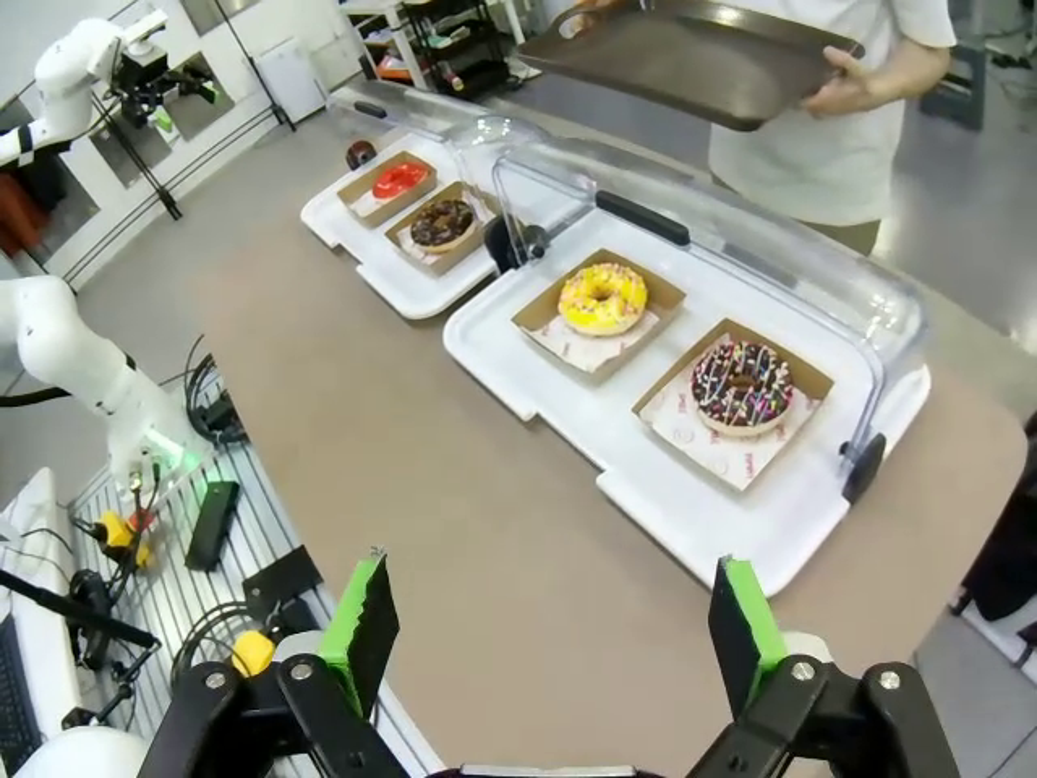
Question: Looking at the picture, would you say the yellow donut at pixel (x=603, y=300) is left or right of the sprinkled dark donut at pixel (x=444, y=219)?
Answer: right

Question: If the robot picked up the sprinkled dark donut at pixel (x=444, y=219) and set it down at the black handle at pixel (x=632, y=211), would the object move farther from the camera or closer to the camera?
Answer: closer

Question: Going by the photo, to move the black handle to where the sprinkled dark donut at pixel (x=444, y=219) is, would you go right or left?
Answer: left

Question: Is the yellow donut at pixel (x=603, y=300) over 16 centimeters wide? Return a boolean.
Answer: false

